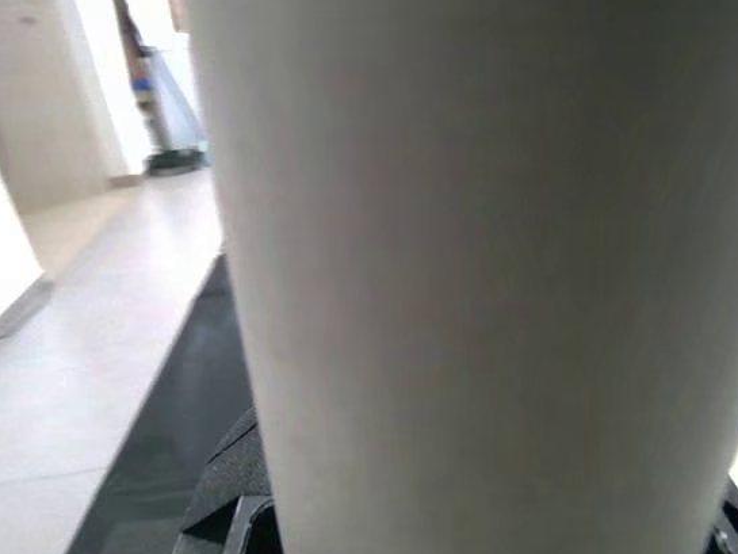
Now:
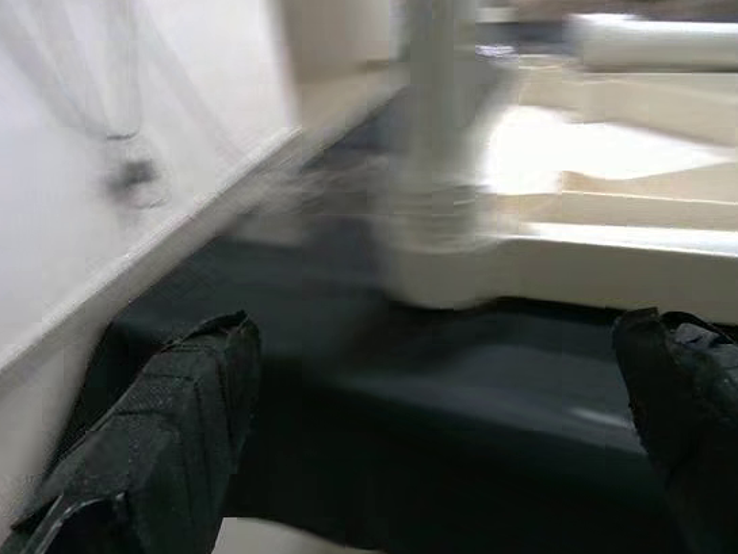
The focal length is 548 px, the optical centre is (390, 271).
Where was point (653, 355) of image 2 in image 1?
on the gripper
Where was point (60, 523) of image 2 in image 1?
on the gripper
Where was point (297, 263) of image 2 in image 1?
out of view
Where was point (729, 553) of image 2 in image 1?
on the gripper
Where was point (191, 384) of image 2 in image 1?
on the gripper
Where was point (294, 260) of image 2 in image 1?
out of view
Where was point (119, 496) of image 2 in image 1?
on the gripper
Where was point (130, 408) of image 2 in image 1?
on the gripper
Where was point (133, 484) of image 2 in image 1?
on the gripper
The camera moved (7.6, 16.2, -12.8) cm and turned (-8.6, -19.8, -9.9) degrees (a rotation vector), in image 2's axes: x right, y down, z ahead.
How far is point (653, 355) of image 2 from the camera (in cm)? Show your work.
Match in image 1: it moves with the camera, so can't triangulate
Depth ≈ 8.8 cm
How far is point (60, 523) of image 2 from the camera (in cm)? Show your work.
Match in image 1: it moves with the camera, so can't triangulate
Depth ≈ 5.5 cm
